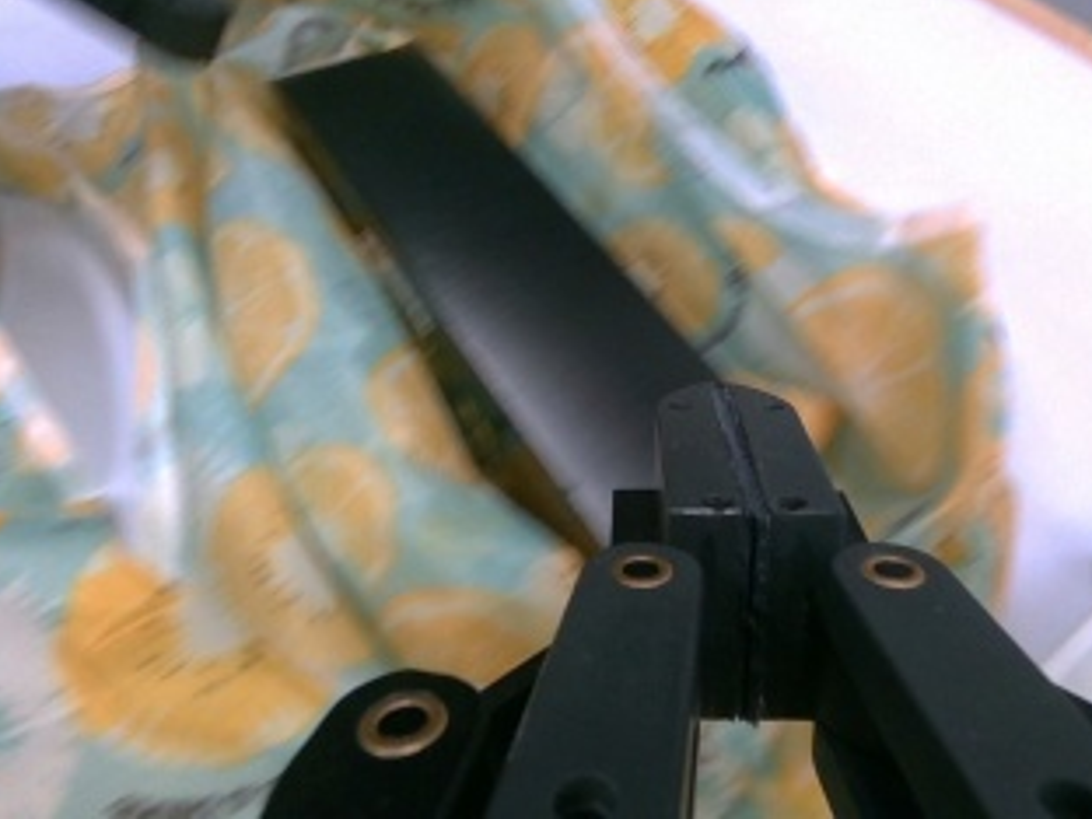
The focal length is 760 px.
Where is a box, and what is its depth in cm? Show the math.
Position in the image: (488, 278)
Edges: (419, 334), (560, 208)
Size in the image = √((560 − 419)² + (334 − 208)²) = 189 px
Real size ≈ 4.9 cm
Distance from the camera = focal length × real size ÷ size in the image = 760 × 4.9 ÷ 189 = 19.7 cm
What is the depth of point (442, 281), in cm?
18.3
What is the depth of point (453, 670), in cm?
15.3
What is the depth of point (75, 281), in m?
0.234
